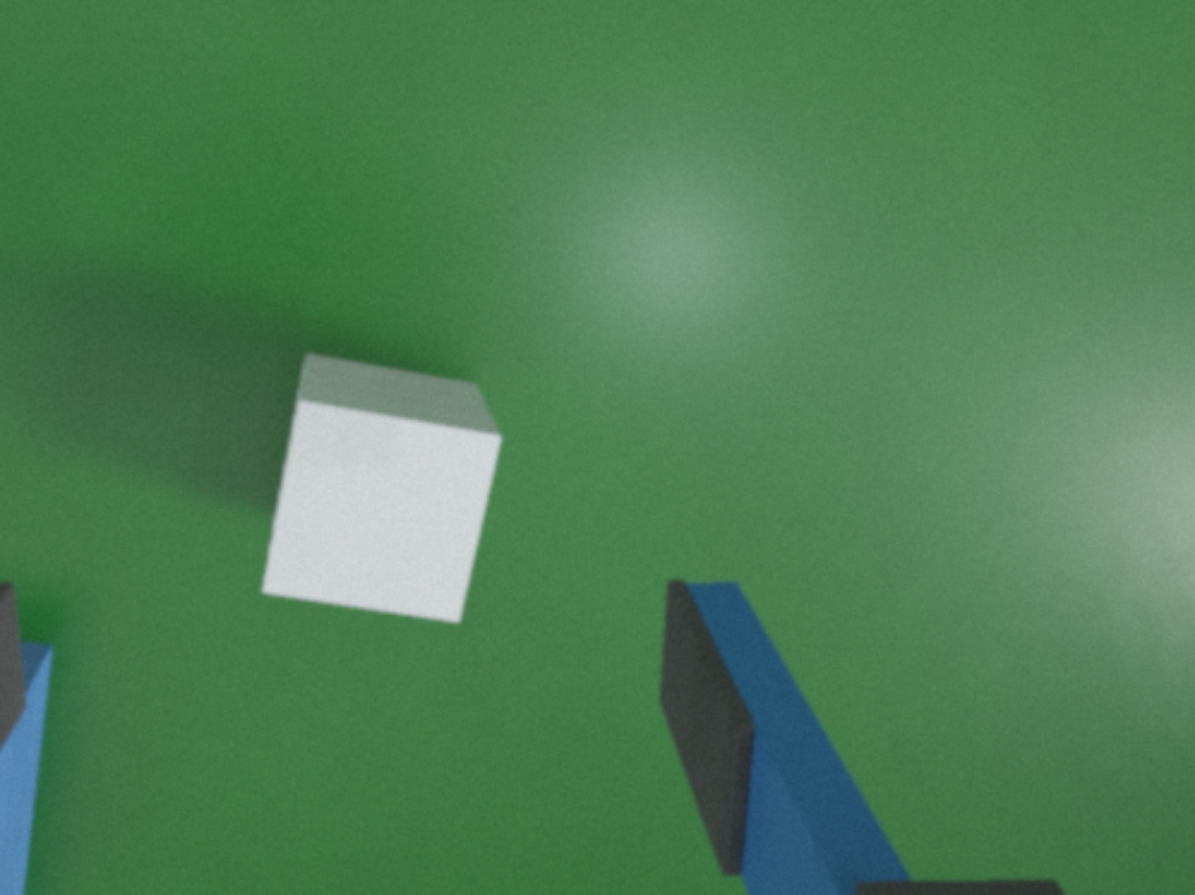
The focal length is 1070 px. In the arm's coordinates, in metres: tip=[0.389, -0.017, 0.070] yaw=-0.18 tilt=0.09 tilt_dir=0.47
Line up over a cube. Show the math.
Cube: pixel (382, 490)
Where the gripper would land: (342, 454)
Gap right in the picture ≈ 0.008 m
Gap up in the picture ≈ -0.009 m
Picture right, in the arm's axes = (cos(yaw), sin(yaw)) = (cos(-0.18), sin(-0.18)) = (0.984, -0.179)
Picture up, in the arm's axes = (-sin(yaw), cos(yaw)) = (0.179, 0.984)
Move = gap right × picture right + gap up × picture up = 0.008 × (0.984, -0.179) + (-0.009) × (0.179, 0.984) = (0.006, -0.010) m
Target = tip + move = (0.389, -0.017) + (0.006, -0.010) = (0.395, -0.027) m
Distance to move = √(0.006² + (-0.010)²) = 0.012 m
Lined up before the move (within 0.02 m)? 0.012 < 0.02, so yes
